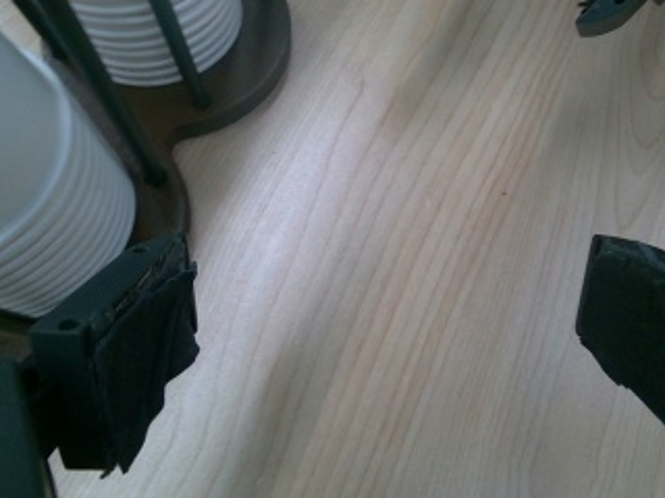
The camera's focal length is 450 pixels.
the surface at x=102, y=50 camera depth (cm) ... 17.0
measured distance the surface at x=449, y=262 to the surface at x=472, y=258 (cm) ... 1.0
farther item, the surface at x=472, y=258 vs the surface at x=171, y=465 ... surface at x=472, y=258
